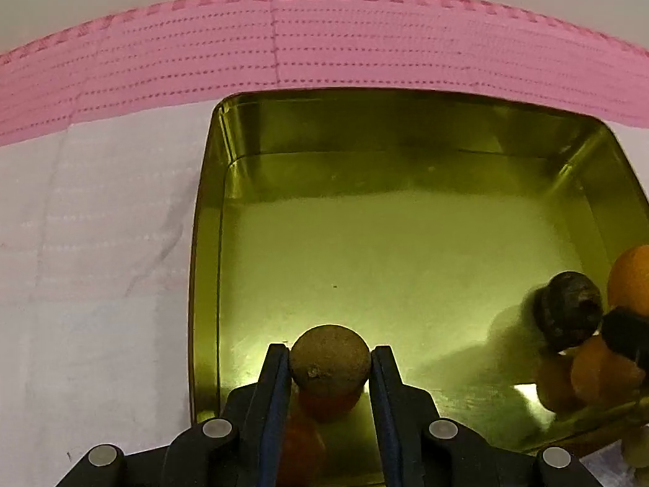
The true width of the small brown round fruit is 24 millimetres.
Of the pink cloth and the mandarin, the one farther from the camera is the pink cloth.
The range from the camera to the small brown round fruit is 111 millimetres.
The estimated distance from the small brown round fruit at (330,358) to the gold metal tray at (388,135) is 141 millimetres.
